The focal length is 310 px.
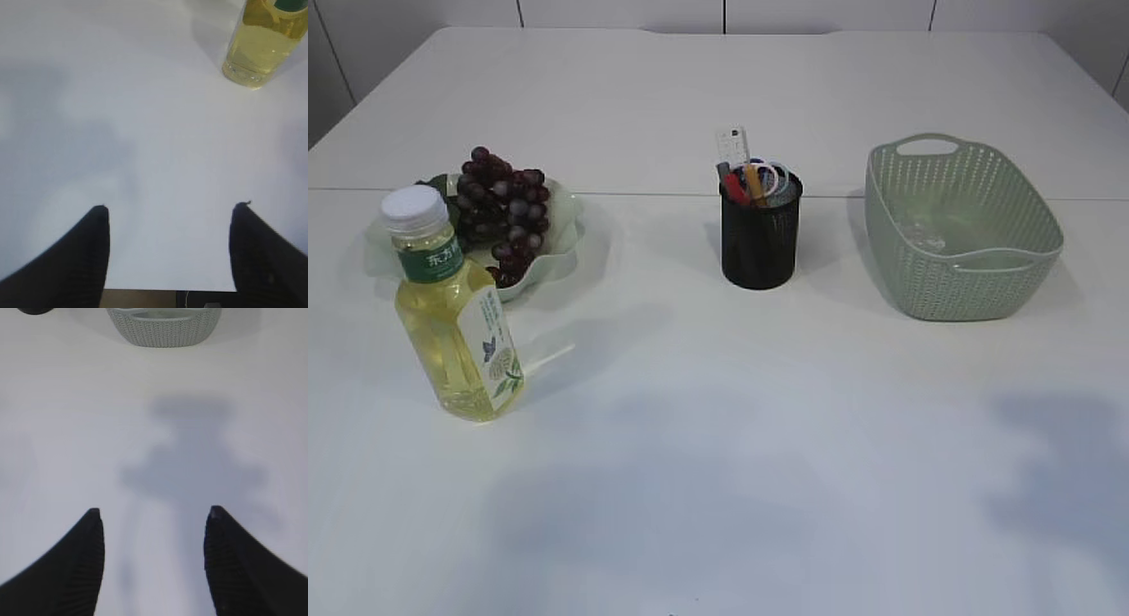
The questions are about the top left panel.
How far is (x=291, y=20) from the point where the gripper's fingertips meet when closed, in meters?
0.220

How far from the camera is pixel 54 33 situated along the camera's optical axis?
0.405 meters

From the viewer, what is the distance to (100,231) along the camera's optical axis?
103 mm

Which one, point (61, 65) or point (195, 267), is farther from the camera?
point (61, 65)

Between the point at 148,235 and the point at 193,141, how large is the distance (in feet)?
0.400

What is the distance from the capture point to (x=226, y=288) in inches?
13.96

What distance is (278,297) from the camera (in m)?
0.076

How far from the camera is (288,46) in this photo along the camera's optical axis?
277 mm

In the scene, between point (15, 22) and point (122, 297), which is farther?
point (15, 22)

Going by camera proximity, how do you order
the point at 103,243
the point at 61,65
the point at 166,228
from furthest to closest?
the point at 61,65, the point at 166,228, the point at 103,243

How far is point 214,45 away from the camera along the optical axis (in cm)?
39.5

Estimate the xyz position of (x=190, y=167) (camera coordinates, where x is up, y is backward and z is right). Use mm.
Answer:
(-16, -374, 44)

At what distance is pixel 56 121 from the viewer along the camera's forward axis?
15.28 inches

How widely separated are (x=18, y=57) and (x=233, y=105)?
0.904 feet

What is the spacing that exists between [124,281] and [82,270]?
0.294 metres

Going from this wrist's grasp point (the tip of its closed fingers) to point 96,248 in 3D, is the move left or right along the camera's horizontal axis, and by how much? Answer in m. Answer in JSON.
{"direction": "left", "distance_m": 0.024}

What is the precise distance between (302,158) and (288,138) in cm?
2.8

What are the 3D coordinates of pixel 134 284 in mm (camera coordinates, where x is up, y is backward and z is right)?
(-145, -358, -21)

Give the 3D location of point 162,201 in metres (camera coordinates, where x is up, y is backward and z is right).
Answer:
(-0.056, -0.370, 0.010)

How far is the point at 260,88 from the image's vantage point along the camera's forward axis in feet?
1.266

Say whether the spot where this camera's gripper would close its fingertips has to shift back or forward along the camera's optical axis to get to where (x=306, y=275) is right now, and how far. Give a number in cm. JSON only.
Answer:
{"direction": "back", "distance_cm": 4.7}

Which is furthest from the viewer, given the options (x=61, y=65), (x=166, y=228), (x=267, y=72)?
(x=61, y=65)

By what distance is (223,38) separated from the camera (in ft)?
1.301

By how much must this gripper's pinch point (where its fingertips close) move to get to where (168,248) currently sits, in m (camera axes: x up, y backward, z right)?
(-0.079, -0.241, 0.010)

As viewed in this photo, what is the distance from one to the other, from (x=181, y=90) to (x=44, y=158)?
184 mm

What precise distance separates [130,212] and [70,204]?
0.069 meters
